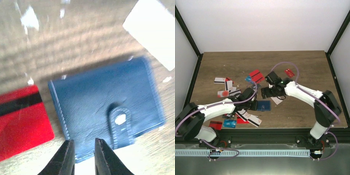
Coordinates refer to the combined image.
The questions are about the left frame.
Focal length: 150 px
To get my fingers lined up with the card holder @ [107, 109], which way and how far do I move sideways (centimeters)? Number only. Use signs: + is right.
2.1
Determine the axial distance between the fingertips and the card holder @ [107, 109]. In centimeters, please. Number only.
4.9
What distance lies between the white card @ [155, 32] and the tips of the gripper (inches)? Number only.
6.4
